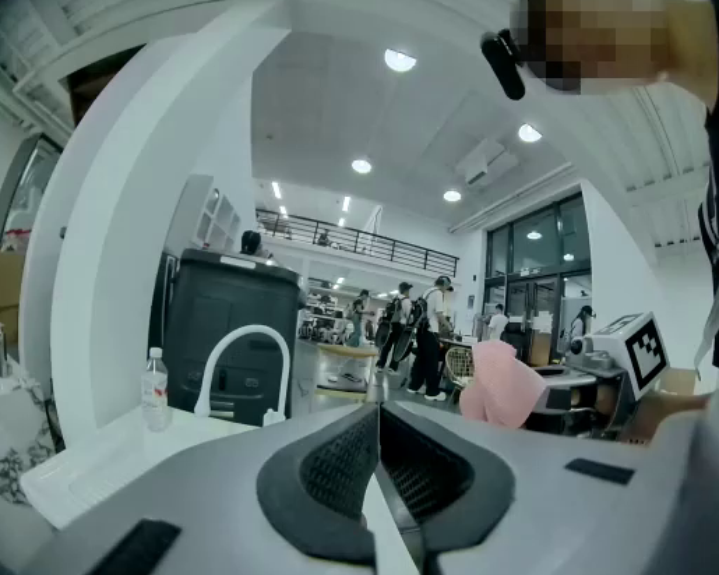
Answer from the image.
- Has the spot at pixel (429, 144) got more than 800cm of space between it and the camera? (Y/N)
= N.
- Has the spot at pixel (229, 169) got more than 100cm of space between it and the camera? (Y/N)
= Y.
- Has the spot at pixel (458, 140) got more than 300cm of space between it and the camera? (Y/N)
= Y.
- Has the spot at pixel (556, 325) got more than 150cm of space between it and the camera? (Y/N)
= Y.
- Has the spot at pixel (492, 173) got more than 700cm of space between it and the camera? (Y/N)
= N.
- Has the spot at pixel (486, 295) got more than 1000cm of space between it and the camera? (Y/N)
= N.
